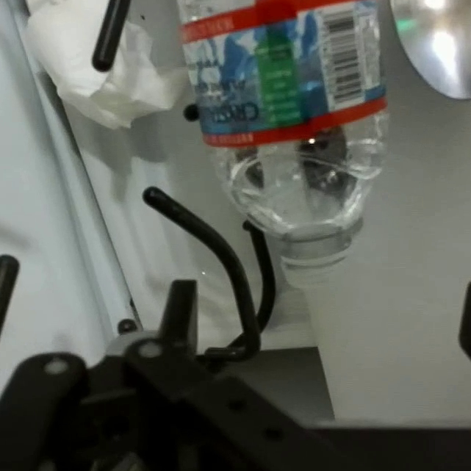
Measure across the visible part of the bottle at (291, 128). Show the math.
True size ≈ 6.1 cm
Edge pixels: (203, 137), (387, 119)
Apparent size = √((387 − 203)² + (137 − 119)²) = 185 px
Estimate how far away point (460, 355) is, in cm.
24.4
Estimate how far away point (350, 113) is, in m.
0.166
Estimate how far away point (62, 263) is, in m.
0.270
